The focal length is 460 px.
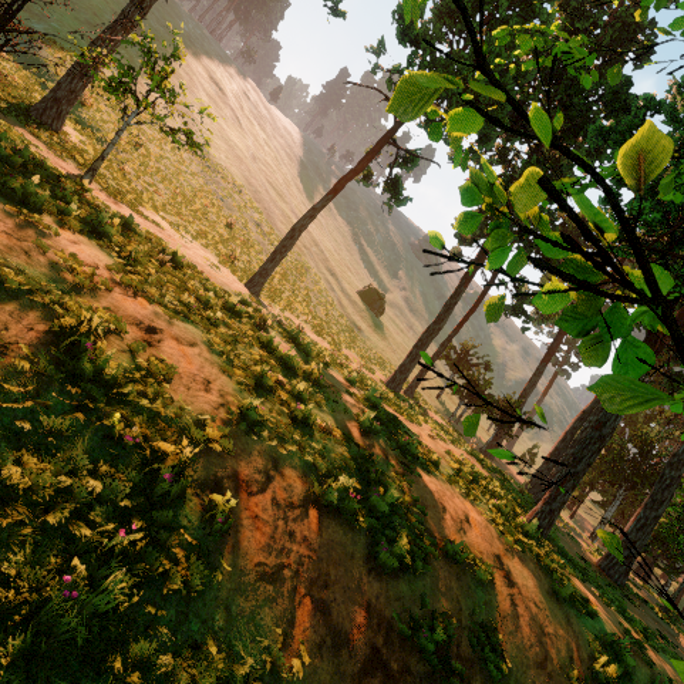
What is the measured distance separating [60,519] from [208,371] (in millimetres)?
3861

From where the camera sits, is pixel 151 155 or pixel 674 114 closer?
pixel 674 114

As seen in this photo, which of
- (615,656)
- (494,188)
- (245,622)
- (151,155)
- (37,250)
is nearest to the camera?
(494,188)

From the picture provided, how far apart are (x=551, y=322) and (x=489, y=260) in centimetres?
4278

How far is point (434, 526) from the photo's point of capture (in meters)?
9.27

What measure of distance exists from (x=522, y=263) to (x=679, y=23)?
10.5 ft

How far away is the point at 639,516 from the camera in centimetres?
1987

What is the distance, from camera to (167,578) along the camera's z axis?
17.0 feet

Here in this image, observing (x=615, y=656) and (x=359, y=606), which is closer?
(x=359, y=606)

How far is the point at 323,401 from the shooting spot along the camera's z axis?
1114 cm

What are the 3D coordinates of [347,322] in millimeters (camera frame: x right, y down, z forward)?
(652, -1798, 39978)

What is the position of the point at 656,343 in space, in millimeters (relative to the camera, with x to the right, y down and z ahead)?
(10115, 39, 13851)

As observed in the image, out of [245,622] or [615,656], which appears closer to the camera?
[245,622]

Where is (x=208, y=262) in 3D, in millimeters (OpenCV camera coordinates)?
(-5326, -3253, 18818)

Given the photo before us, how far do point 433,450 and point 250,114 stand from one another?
74.0 meters

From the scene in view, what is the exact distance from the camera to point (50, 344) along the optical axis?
609 centimetres

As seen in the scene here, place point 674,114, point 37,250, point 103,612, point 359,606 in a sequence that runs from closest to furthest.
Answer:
point 103,612 < point 359,606 < point 37,250 < point 674,114

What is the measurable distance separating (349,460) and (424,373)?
84.4 ft

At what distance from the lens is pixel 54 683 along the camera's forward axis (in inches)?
157

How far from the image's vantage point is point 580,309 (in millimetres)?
2242

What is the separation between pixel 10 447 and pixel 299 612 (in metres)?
3.98

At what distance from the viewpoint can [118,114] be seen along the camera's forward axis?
92.0ft

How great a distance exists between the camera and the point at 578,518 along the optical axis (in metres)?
52.1
